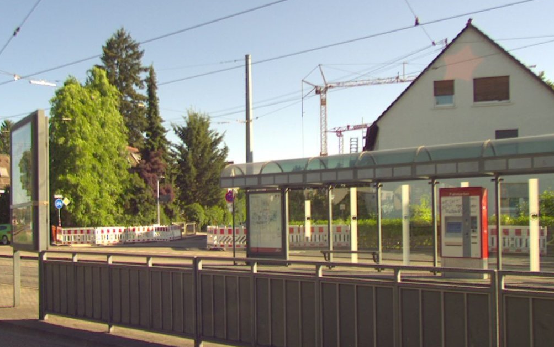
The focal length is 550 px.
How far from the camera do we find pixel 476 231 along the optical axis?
12.9 m

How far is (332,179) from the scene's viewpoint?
14.0 metres

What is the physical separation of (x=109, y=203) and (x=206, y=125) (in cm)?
2123

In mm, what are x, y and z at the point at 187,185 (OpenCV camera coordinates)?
(-9341, 1176, 56689)

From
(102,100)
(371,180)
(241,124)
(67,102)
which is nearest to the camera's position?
(371,180)

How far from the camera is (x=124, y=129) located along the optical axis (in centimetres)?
4250

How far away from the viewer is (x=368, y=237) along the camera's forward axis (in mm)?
25571

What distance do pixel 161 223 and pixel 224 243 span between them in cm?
1708

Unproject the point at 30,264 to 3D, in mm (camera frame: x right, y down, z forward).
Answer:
(-8646, 3089, 18226)

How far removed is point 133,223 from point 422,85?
70.7ft

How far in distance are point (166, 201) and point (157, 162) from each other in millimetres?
4404

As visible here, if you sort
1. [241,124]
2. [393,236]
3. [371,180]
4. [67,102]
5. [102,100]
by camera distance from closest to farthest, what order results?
[371,180], [393,236], [241,124], [67,102], [102,100]

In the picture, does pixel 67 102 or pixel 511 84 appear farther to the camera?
pixel 67 102

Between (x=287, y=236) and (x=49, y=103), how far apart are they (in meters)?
26.8

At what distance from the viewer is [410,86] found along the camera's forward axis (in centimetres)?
3207

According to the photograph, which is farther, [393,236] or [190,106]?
[190,106]

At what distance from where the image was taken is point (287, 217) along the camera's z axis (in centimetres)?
1606

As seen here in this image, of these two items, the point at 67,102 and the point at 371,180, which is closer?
the point at 371,180

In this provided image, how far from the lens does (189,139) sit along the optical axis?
55815 millimetres

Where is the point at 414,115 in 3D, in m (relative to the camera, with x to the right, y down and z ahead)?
(7.34, -3.03, 31.99)

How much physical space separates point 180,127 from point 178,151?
306cm

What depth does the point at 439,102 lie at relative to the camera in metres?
32.2

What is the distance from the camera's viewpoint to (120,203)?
4057 cm
